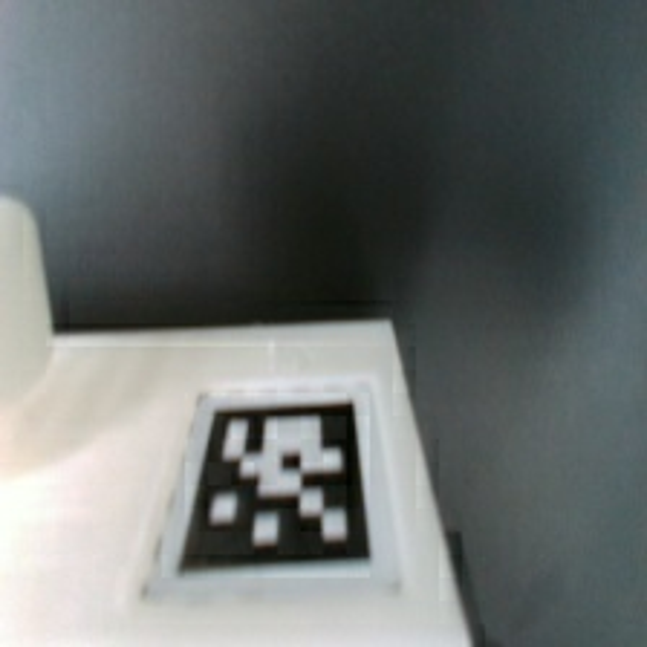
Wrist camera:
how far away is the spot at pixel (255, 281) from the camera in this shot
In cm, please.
Close to 9.9 centimetres.
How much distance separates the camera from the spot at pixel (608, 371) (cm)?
Approximately 10.4 centimetres.
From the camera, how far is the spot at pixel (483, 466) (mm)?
109 millimetres from the camera.
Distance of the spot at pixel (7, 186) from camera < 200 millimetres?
Yes
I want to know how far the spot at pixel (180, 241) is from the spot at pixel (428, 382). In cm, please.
They're about 5.8 centimetres apart.
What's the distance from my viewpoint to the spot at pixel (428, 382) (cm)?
Roughly 10.4 centimetres.
